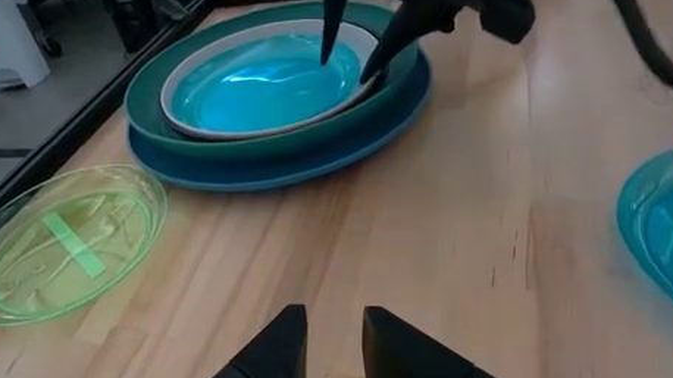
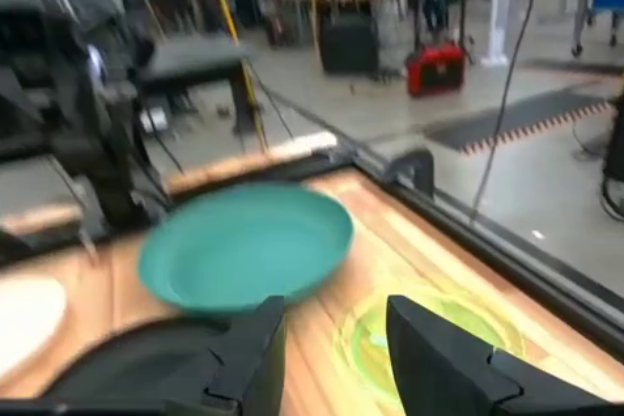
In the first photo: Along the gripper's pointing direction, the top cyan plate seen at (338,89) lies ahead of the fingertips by 30.0 cm.
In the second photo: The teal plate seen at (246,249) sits 43.2 cm from the gripper's fingertips.
